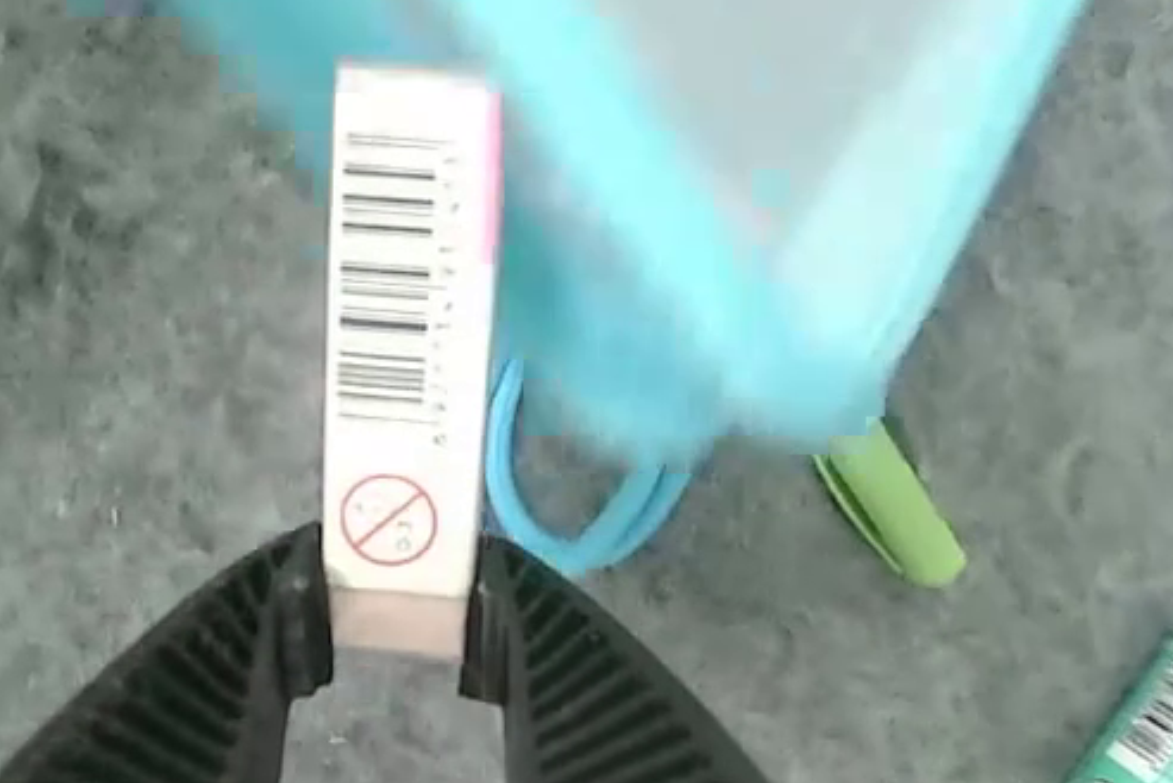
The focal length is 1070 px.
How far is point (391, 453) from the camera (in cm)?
11.2
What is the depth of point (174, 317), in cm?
20.4
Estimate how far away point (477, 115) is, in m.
0.105
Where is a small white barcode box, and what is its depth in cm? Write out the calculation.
Location: (417, 134)
Opposite edges: (395, 648), (421, 73)
Apparent size = √((421 - 395)² + (648 - 73)²) = 576 px
Real size ≈ 6.2 cm
Depth = focal length × real size / apparent size = 1070 × 6.2 / 576 = 11.5 cm
